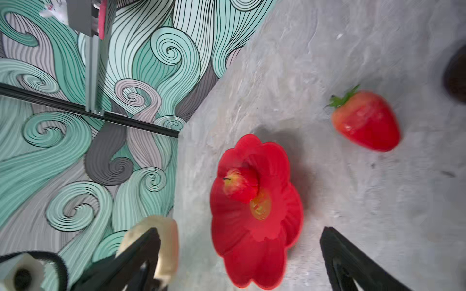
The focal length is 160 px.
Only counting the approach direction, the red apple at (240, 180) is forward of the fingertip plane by 19 cm.
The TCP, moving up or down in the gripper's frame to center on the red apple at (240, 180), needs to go 12 cm down.
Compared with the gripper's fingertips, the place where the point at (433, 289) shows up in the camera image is lower.
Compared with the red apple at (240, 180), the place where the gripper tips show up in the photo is lower.
